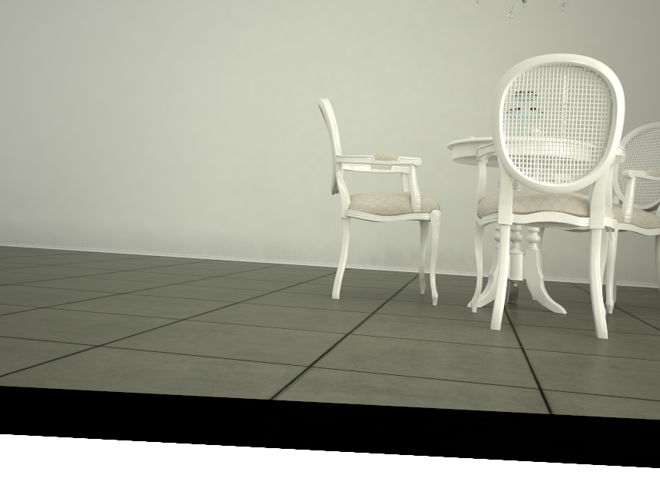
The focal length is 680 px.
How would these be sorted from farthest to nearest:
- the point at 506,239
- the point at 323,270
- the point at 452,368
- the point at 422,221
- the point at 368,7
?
the point at 368,7 > the point at 323,270 > the point at 422,221 > the point at 506,239 > the point at 452,368

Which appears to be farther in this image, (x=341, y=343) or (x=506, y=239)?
(x=506, y=239)

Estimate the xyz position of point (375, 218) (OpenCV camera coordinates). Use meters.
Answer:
(0.23, -0.15, 3.43)

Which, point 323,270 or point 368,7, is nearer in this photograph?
point 323,270

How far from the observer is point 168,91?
6.35 m

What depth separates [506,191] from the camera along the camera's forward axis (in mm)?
2681

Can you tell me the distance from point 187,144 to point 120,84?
3.05 ft

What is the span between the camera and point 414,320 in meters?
2.85

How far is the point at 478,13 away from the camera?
576 centimetres

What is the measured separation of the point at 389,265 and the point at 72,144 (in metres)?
3.32

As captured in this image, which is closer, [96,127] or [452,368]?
[452,368]

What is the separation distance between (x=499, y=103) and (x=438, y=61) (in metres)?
3.42

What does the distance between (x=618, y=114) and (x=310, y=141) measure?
380 centimetres

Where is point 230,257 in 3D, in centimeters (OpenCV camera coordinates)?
(-91, 9, 626)

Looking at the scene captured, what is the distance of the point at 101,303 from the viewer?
2.84m

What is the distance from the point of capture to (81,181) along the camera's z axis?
21.5 ft

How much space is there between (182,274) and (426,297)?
163 centimetres

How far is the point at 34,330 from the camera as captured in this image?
2.15m

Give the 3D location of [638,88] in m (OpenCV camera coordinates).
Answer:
(2.54, -1.31, 5.52)

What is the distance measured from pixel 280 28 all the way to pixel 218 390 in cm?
515

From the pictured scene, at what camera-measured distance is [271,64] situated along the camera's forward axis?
6.14m

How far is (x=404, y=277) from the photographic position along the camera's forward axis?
5.20 metres

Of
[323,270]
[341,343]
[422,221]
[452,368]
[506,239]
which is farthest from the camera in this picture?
[323,270]
